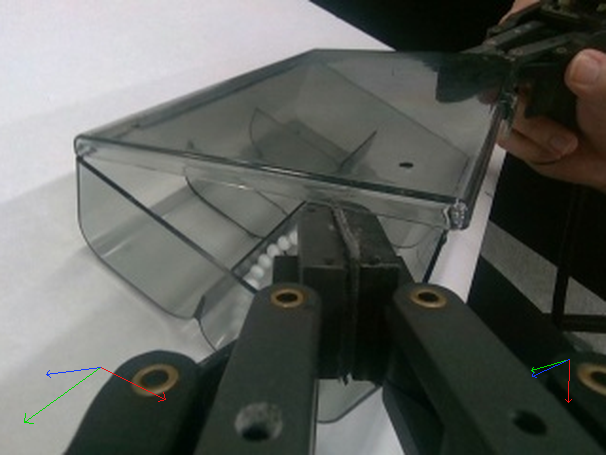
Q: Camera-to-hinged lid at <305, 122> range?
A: It's 177 millimetres away.
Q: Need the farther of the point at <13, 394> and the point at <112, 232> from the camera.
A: I'd go with the point at <112, 232>.
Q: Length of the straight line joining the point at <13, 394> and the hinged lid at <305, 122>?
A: They're about 142 millimetres apart.
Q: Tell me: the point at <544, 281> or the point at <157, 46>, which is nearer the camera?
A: the point at <157, 46>
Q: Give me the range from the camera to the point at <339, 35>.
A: I'd say 475 millimetres.
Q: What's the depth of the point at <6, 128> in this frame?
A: About 190 millimetres.
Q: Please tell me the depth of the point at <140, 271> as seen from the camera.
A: It's roughly 162 millimetres from the lens.
